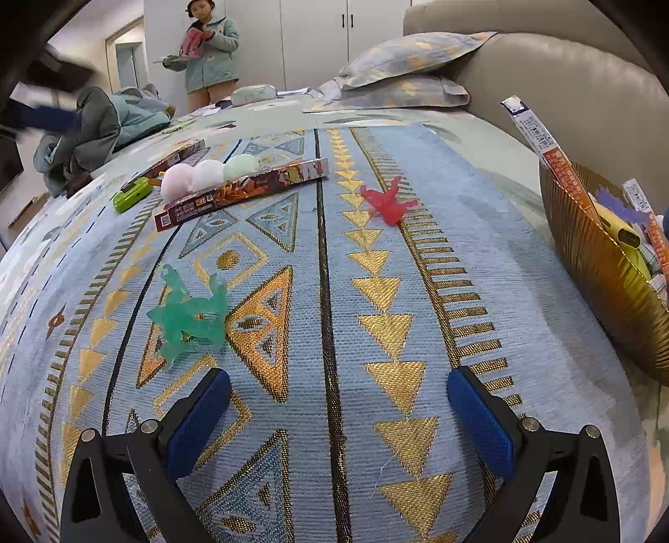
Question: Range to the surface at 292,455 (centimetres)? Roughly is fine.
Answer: 9 centimetres

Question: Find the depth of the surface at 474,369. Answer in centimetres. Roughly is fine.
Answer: 11 centimetres

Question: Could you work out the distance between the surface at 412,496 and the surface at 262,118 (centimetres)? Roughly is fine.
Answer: 70 centimetres

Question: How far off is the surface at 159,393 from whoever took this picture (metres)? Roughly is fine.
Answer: 0.10 metres

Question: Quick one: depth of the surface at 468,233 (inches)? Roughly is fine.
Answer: 7 inches

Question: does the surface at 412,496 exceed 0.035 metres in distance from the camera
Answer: yep

